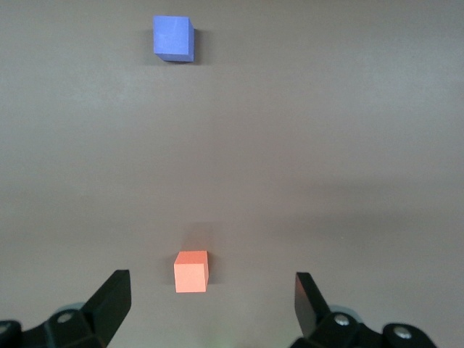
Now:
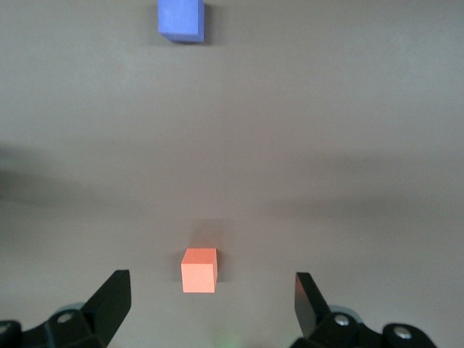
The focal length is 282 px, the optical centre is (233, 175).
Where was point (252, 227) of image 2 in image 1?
[240, 229]
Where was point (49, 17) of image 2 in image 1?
[56, 41]
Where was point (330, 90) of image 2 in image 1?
[307, 102]
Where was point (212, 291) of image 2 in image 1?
[204, 290]
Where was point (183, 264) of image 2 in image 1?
[176, 265]
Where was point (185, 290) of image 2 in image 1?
[177, 290]
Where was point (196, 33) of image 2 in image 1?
[186, 54]
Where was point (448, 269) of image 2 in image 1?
[422, 265]
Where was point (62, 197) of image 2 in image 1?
[62, 204]
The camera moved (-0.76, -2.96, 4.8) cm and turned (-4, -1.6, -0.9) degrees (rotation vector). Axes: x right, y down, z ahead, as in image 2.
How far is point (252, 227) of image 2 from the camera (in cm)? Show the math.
Match in image 1: (240, 229)
Lens distortion: small
With the camera's turn undone = (240, 229) rotated by (4, 1.6, 0.9) degrees = (247, 209)
Parallax in y = 209 - 227 = -18 px
Pixels from centre = 209 - 175 = 34 px
Depth = (focal length * move down - pixels from centre * move ahead) / parallax = (282 * (-2.96) - 34 * 4.8) / (-18) = (-834.72 - 163.2) / (-18) = -997.92 / (-18) = 55.4 cm
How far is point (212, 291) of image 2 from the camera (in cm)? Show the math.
Match in image 1: (204, 290)
Lens distortion: small
With the camera's turn undone = (204, 290) rotated by (4, 1.6, 0.9) degrees = (211, 267)
Parallax in y = 267 - 291 = -24 px
Pixels from centre = 267 - 175 = 92 px
Depth = (focal length * move down - pixels from centre * move ahead) / parallax = (282 * (-2.96) - 92 * 4.8) / (-24) = (-834.72 - 441.6) / (-24) = -1276.32 / (-24) = 53.2 cm
